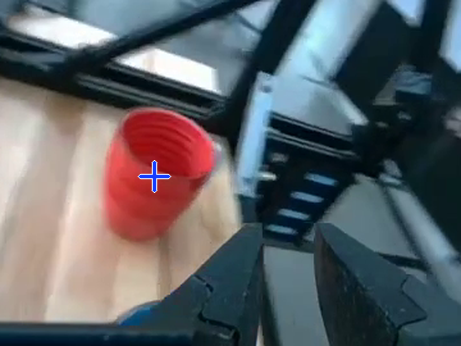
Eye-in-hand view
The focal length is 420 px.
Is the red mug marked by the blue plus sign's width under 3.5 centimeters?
No.
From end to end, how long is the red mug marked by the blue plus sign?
12.1 centimeters.
